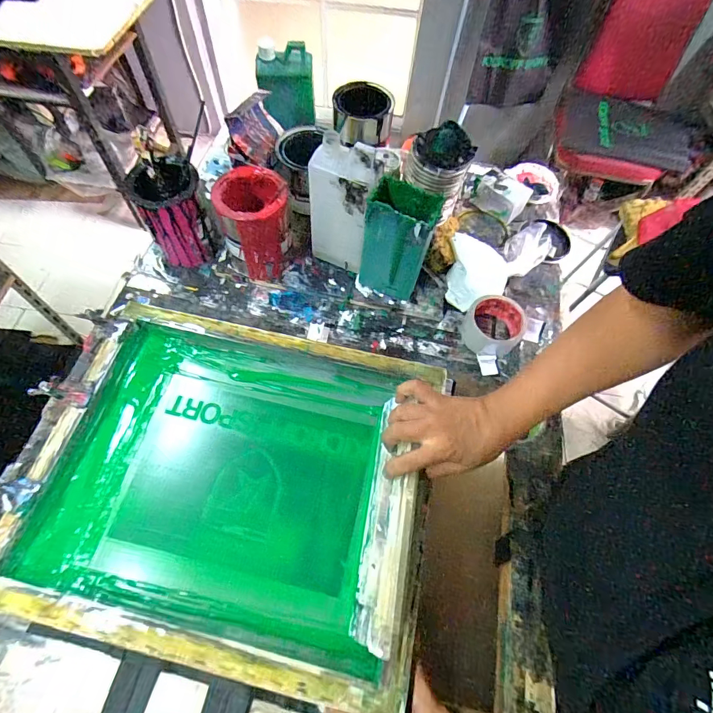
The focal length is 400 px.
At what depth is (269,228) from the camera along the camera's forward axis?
1.927 feet

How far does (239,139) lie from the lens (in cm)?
61.4

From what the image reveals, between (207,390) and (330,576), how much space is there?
308mm

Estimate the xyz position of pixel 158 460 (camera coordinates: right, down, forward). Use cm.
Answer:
(-27.5, 14.3, 54.9)

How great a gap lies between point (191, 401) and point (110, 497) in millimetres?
156

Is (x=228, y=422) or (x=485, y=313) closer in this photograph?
(x=228, y=422)

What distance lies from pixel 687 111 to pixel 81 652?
84.81 inches

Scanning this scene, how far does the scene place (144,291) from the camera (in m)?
0.674

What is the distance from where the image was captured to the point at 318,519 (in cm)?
53.1

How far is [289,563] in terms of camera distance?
508mm

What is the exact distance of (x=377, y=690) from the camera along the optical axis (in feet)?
1.374

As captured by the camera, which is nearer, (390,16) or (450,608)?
(450,608)

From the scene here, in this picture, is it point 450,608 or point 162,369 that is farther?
point 162,369

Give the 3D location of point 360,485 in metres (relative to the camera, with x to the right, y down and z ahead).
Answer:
(0.005, 0.175, 0.547)

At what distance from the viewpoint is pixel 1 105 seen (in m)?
1.428

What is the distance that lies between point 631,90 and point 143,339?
1.912 meters

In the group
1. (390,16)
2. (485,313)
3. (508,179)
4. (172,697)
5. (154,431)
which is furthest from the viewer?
(390,16)

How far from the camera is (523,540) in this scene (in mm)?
533

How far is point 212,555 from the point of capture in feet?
1.654

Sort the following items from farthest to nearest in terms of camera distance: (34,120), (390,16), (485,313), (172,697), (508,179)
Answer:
(390,16)
(34,120)
(508,179)
(485,313)
(172,697)

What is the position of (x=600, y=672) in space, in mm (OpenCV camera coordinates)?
(271, 351, 460)

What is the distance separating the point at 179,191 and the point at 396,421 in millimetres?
491

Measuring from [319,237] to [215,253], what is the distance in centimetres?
19.4
